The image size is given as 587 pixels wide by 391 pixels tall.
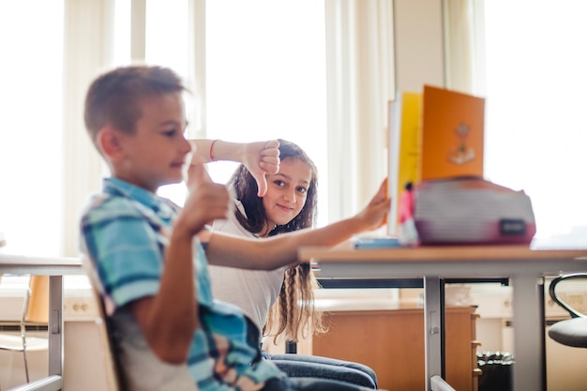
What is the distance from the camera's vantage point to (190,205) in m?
0.88

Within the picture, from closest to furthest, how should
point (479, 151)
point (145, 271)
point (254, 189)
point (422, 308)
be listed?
point (145, 271)
point (479, 151)
point (254, 189)
point (422, 308)

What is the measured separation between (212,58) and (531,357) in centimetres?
319

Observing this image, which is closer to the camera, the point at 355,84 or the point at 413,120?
the point at 413,120

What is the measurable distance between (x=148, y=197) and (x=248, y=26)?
10.3 ft

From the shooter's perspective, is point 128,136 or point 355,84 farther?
point 355,84

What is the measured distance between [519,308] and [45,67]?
11.4 feet

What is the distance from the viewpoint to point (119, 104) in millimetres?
982

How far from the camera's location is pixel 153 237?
90 cm

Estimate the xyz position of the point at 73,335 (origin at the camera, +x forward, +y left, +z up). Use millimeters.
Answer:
(3539, 1191, -757)

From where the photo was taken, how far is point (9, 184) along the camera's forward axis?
3807 mm

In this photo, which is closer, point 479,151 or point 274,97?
point 479,151

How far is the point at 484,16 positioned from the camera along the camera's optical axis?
3.88m

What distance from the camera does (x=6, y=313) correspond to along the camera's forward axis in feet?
11.7

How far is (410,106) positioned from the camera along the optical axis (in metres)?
1.13

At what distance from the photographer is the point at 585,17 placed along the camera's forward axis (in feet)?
12.6

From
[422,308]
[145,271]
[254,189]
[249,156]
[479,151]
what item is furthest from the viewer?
[422,308]

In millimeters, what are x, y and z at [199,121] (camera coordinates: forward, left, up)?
(3584, 517, 406)

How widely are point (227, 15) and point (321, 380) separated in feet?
10.3

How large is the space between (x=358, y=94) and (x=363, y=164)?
15.9 inches

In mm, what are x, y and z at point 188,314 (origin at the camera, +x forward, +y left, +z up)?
(875, 140, -160)

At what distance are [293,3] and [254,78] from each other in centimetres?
53

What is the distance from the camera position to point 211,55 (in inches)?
154
